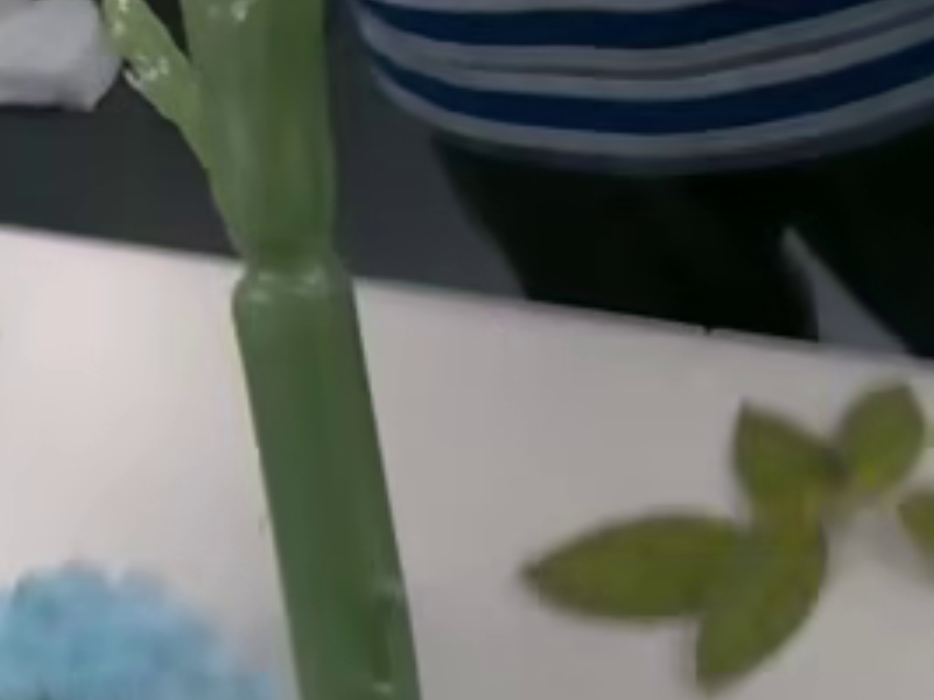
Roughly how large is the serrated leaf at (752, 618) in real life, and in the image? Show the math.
Real size ≈ 5.4 cm
Edges: (714, 690), (799, 533)
Size in pixels = √((799 - 714)² + (690 - 533)²) = 179 px
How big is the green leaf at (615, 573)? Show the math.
Real size ≈ 6.8 cm
Edges: (530, 584), (728, 559)
Size in pixels = √((728 - 530)² + (584 - 559)²) = 200 px
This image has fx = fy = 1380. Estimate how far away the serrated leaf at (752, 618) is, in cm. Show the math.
Distance from the camera = focal length · real size / size in pixels = 1380 · 5.4 / 179 = 41.6 cm
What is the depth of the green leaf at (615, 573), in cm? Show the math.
Distance from the camera = focal length · real size / size in pixels = 1380 · 6.8 / 200 = 46.9 cm
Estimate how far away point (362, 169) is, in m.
1.97
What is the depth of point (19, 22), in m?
2.49
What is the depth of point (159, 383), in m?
0.61
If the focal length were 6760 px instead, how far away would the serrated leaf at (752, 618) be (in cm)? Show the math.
Distance from the camera = focal length · real size / size in pixels = 6760 · 5.4 / 179 = 203.9 cm
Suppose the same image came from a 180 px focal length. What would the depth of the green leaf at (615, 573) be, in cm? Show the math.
Distance from the camera = focal length · real size / size in pixels = 180 · 6.8 / 200 = 6.1 cm
